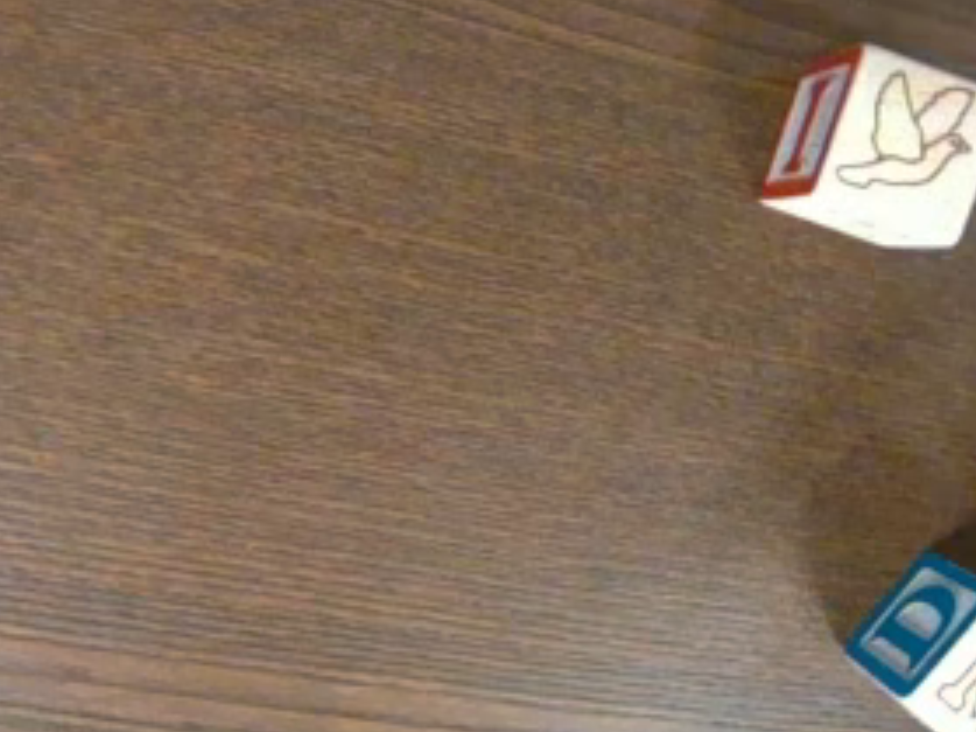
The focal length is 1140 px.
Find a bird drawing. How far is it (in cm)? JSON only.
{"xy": [911, 138], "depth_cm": 20.9}
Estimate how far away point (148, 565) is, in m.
0.239
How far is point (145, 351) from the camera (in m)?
0.233
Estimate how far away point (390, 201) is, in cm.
23.3
